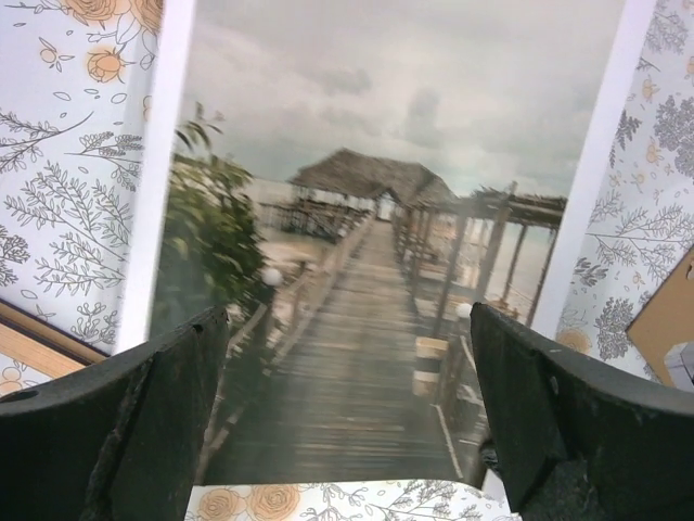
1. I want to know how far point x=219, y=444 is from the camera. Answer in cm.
around 29.8 centimeters
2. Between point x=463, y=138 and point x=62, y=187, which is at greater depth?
point x=463, y=138
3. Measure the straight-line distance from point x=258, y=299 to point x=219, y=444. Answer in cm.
around 10.7 centimeters
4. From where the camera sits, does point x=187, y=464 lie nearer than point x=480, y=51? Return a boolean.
true
